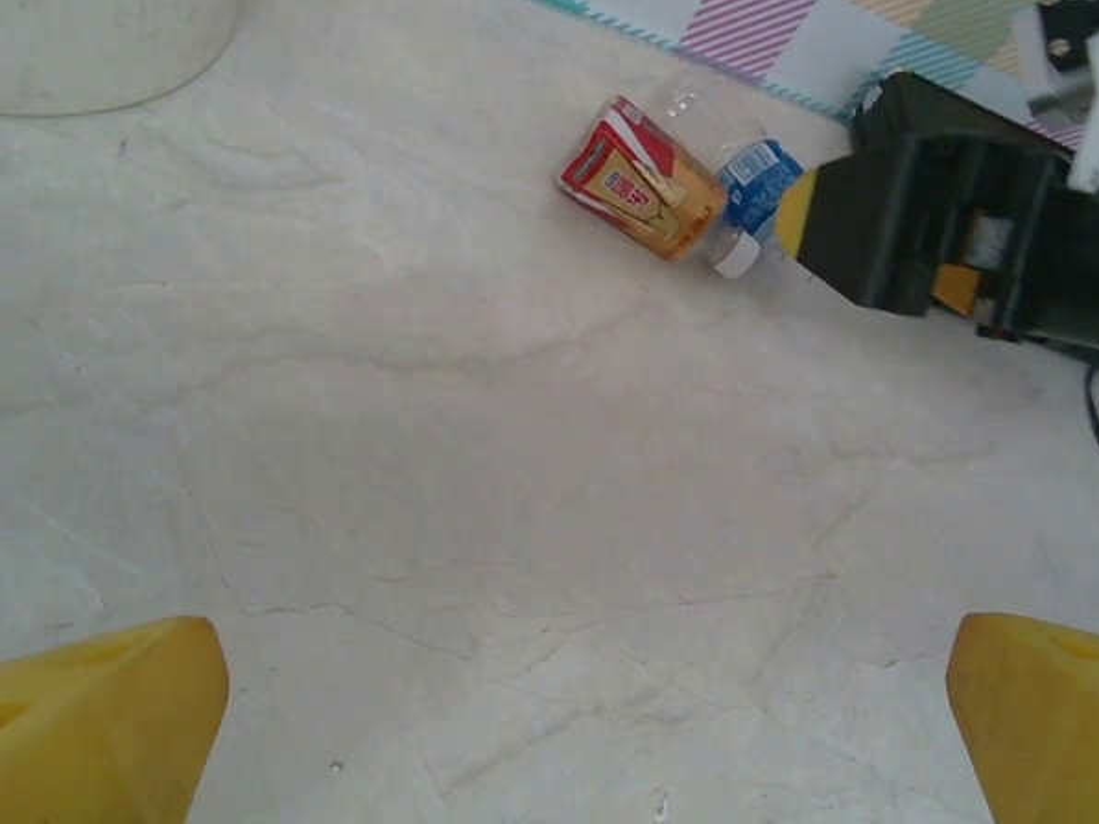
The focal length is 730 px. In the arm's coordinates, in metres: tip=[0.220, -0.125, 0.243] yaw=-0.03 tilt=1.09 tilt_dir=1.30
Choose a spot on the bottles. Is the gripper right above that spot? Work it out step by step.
Bottles: pixel (756, 179)
Going straight down, the gripper lands at: (330, 788)
Offset right in the image ≈ 0.192 m
Offset up in the image ≈ 0.341 m
Image right, in the arm's axes = (cos(yaw), sin(yaw)) = (cos(-0.03), sin(-0.03)) = (1.000, -0.030)
Image up, in the arm's axes = (-sin(yaw), cos(yaw)) = (0.030, 1.000)
Move = offset right · image right + offset up · image up = 0.192 · (1.000, -0.030) + 0.341 · (0.030, 1.000) = (0.202, 0.335) m
New position = tip + move = (0.220, -0.125) + (0.202, 0.335) = (0.422, 0.210) m
Length of the move = √(0.202² + 0.335²) = 0.391 m
Lined up (within 0.02 m)? 0.391 ≥ 0.02, so no
